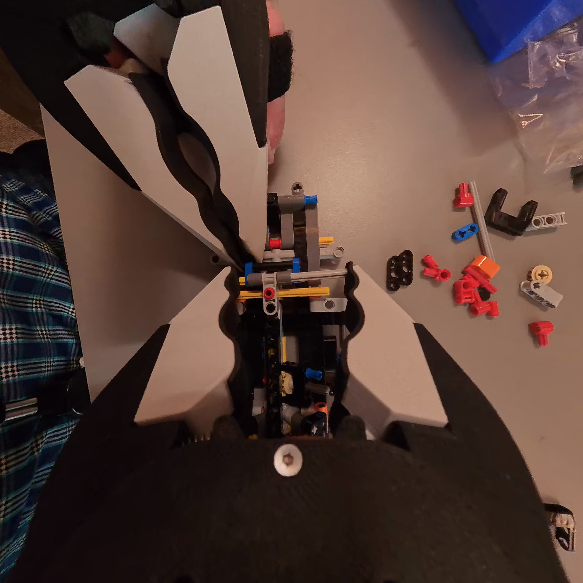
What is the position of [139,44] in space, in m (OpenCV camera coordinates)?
(-0.057, -0.093, 0.092)

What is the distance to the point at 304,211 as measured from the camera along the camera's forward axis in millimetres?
154

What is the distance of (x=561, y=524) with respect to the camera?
151mm

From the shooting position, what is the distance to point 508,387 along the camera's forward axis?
160 millimetres

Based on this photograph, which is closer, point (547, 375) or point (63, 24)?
point (63, 24)

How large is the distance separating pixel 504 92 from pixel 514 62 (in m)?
0.020

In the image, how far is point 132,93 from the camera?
3.54 inches

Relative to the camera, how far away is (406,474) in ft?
0.156

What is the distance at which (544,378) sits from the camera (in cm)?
16.0

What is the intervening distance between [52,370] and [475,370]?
0.887 feet

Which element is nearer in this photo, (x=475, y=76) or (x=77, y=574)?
(x=77, y=574)

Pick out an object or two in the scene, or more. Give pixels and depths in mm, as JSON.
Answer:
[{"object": "grey axle", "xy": [481, 220], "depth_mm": 160}, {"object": "plastic bag", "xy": [552, 110], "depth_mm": 159}, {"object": "blue box", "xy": [511, 25], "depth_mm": 132}]

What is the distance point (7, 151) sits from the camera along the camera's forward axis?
91.3cm

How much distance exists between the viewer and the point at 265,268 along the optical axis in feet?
0.463

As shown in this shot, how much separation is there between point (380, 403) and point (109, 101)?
13.8 centimetres

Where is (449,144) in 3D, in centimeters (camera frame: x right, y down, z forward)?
(10.7, -10.0, 16.6)

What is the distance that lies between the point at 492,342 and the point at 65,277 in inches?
11.53

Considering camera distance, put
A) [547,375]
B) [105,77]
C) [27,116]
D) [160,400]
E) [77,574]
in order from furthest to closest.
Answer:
[27,116] → [547,375] → [105,77] → [160,400] → [77,574]
